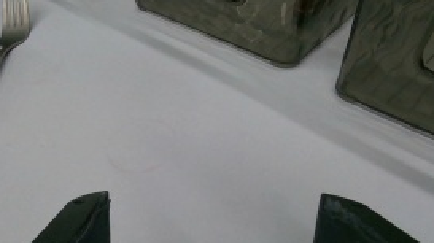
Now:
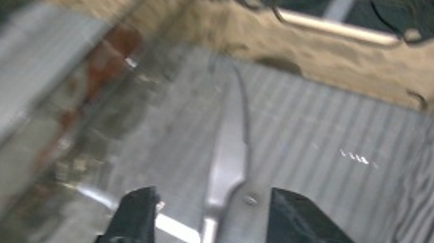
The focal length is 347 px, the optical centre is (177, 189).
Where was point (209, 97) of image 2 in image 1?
out of view
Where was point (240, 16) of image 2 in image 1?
out of view
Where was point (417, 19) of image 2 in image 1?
out of view
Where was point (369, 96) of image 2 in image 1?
out of view
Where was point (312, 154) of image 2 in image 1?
out of view
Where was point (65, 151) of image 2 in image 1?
out of view
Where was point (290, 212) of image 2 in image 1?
on the gripper
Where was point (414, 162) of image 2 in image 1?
out of view
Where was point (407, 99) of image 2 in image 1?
out of view
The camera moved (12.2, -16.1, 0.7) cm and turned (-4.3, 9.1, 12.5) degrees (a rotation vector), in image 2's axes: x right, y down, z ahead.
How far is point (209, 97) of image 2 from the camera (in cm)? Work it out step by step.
In image 1: out of view, so can't triangulate
Depth ≈ 25.9 cm
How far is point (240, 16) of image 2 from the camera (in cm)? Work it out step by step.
In image 1: out of view, so can't triangulate
Depth ≈ 26.5 cm
